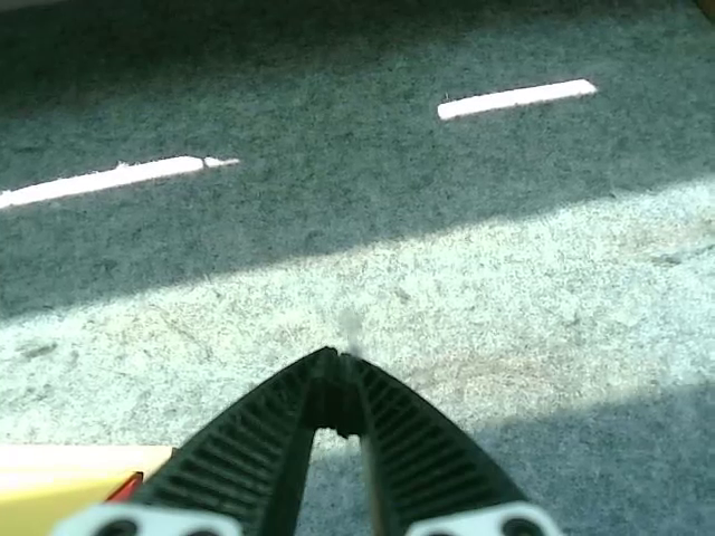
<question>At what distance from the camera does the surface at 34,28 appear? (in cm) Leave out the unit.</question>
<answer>33.0</answer>
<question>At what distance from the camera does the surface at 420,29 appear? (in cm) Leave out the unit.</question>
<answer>30.8</answer>
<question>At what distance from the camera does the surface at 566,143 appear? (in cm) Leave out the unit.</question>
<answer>26.4</answer>
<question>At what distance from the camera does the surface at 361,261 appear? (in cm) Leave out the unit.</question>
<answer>23.7</answer>
